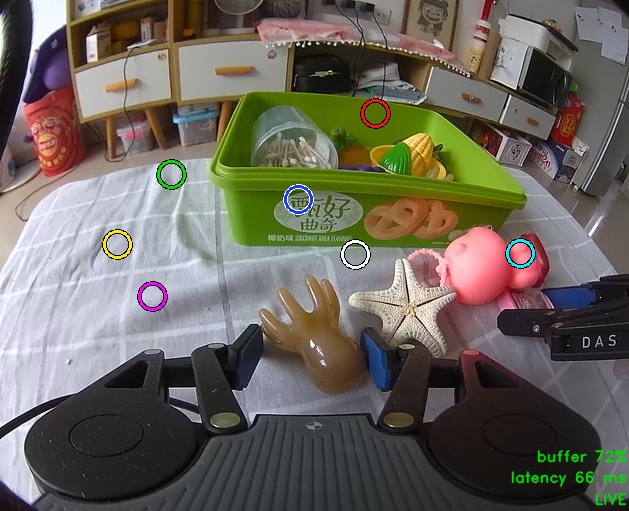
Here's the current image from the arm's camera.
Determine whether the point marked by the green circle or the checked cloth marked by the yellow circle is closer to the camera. the checked cloth marked by the yellow circle
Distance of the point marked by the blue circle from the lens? 18.3 cm
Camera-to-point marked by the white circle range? 21.5 cm
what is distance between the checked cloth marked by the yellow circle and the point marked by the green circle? 10.9 cm
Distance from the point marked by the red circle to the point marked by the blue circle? 21.6 cm
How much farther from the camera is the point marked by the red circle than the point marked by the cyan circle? 14.7 cm
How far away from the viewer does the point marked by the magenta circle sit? 17.2 cm
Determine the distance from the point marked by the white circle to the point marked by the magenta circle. 14.6 cm
